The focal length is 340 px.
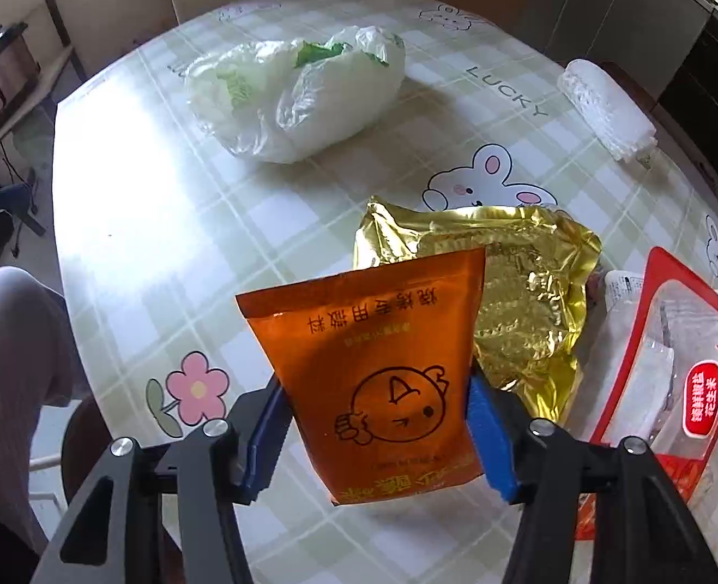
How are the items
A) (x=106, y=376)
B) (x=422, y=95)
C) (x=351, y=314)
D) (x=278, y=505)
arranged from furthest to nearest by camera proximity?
(x=422, y=95)
(x=106, y=376)
(x=278, y=505)
(x=351, y=314)

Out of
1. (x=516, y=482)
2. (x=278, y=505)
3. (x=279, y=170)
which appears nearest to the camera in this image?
(x=516, y=482)

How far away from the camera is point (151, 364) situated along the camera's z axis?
0.173 m

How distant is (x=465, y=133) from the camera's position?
23.8 centimetres

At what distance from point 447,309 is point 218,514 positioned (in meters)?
0.080

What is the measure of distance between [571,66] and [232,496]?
41.7 centimetres

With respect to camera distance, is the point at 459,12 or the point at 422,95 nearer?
the point at 422,95

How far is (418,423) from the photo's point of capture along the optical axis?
0.106 m

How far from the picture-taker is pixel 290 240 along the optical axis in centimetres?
20.1

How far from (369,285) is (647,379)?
0.617 ft

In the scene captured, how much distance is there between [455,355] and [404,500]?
0.103 m

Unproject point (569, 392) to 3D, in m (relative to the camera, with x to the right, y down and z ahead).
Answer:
(0.102, 0.050, 0.135)

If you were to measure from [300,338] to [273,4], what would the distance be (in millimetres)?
508

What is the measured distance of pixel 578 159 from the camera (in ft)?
0.775

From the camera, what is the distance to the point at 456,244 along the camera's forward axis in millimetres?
147

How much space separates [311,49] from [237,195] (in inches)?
4.28

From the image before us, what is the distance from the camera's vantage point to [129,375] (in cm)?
16.9

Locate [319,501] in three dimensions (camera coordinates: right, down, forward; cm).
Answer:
(-2.2, 10.9, 14.9)

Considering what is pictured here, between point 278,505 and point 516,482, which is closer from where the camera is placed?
point 516,482

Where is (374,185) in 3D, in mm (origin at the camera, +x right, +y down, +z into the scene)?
(10, -71, 217)

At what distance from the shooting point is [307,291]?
94 millimetres

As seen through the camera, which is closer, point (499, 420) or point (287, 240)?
point (499, 420)

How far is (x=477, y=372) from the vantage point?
105 millimetres
